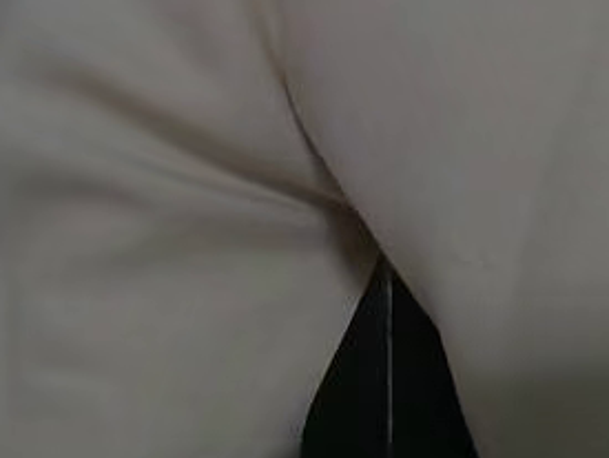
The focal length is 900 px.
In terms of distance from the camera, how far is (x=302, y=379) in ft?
0.320

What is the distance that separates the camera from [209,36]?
0.357 feet

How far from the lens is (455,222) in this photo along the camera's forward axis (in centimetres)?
7.0

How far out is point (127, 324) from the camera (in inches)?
4.08

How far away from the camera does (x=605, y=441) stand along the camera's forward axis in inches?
2.52

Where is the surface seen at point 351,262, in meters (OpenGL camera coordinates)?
(0.005, -0.004, -0.103)

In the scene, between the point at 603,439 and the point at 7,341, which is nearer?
the point at 603,439

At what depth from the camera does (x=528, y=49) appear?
7.5 cm

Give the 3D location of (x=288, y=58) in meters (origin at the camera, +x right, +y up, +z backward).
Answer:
(-0.002, 0.020, -0.103)

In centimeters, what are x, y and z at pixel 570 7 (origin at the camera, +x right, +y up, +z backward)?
(2.3, 1.9, -7.6)

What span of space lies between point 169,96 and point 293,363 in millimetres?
35

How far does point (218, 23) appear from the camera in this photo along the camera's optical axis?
109 millimetres

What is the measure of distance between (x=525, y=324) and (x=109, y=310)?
5.4 cm

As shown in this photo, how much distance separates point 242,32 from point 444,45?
3.5 centimetres

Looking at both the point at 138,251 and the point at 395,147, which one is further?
the point at 138,251

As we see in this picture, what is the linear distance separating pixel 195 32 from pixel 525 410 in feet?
0.212

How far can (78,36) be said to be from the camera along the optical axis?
0.376 ft

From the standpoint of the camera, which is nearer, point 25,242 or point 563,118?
point 563,118

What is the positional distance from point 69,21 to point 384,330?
0.223 ft

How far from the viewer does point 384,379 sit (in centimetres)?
6.8
